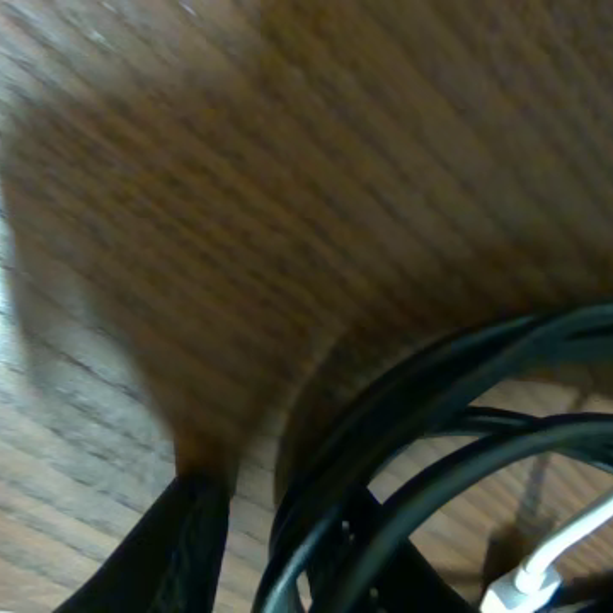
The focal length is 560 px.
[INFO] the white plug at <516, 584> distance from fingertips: 5.9 centimeters.
